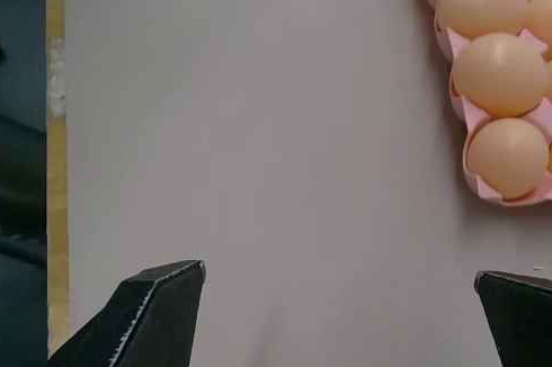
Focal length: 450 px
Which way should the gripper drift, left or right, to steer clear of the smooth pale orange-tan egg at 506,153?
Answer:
Left
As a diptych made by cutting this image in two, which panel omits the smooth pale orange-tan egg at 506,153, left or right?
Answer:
Left
